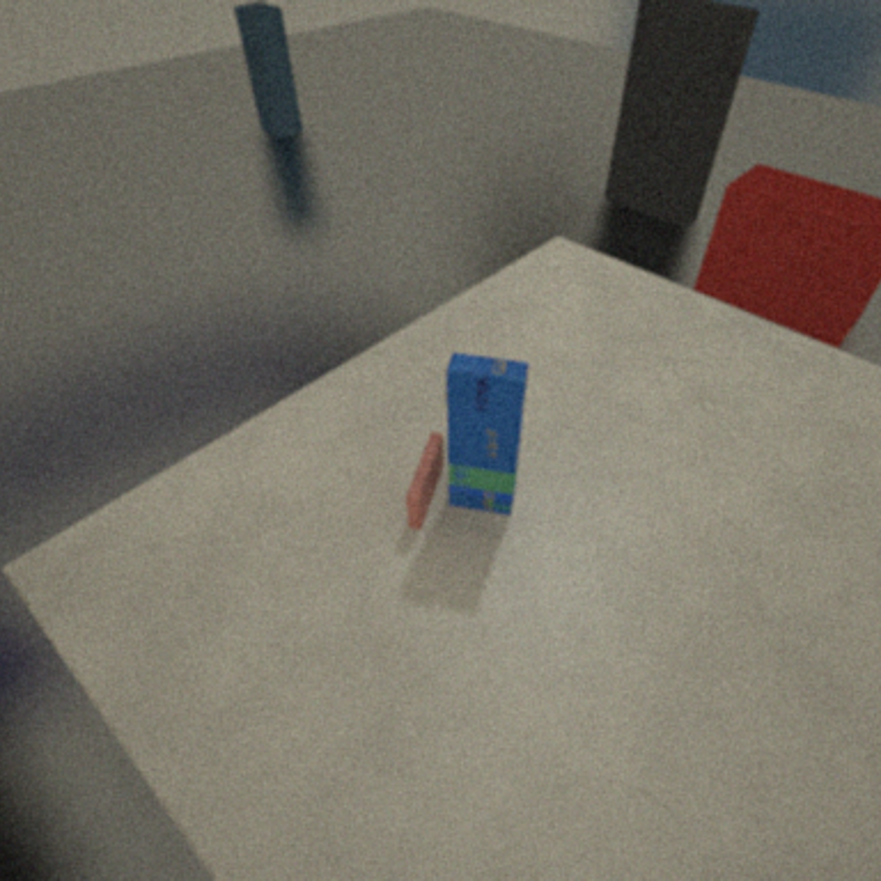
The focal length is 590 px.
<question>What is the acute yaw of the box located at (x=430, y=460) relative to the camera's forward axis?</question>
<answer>16°</answer>
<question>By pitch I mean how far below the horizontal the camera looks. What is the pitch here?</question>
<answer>46°</answer>
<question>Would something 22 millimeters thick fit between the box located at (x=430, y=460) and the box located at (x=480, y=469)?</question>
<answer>No</answer>
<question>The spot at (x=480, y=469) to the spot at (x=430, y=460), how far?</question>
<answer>35 millimeters</answer>
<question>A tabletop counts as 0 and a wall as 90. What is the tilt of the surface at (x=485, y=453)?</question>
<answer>90°</answer>
